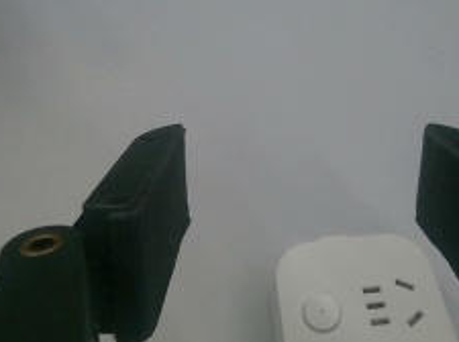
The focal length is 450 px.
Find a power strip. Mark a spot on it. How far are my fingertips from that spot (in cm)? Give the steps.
Where the fingertips would meet: pixel (291, 153), depth: about 11.2 cm
Power strip: pixel (360, 314), depth: about 17.4 cm
Ahead = object depth - fingertip depth = 17.4 - 11.2 = 6.2 cm
Right of the fingertips: about 3.2 cm
Down from the fingertips: about 6.7 cm
Total distance = sqrt(ahead^2 + right^2 + down^2) = sqrt(6.2^2 + 3.2^2 + 6.7^2) = 9.7 cm
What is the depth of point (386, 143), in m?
0.272
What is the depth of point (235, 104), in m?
0.289
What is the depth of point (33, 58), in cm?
31.3
